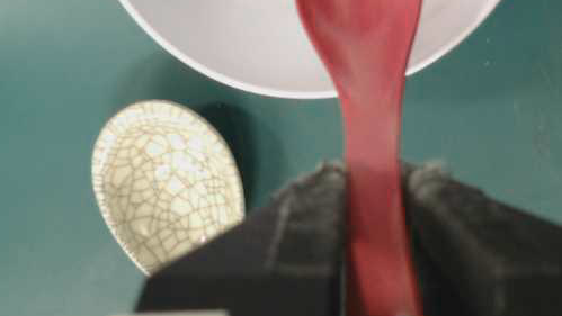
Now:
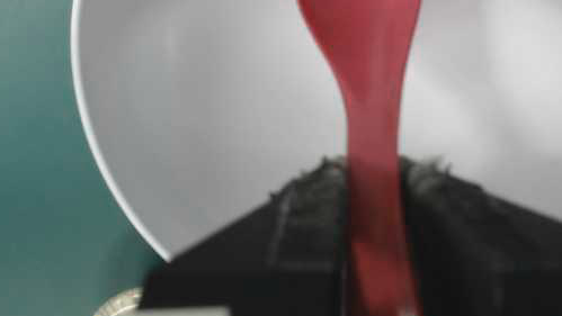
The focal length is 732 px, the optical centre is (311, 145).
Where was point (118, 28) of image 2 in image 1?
out of view
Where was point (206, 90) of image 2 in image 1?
out of view
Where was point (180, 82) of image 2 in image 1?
out of view
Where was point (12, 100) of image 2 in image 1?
out of view
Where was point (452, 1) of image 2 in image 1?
out of view
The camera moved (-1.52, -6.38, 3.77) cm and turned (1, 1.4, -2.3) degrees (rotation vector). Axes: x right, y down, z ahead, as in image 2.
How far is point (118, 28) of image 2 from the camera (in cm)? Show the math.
In image 1: out of view, so can't triangulate
Depth ≈ 20.4 cm
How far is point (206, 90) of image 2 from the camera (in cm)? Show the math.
In image 1: out of view, so can't triangulate
Depth ≈ 23.1 cm
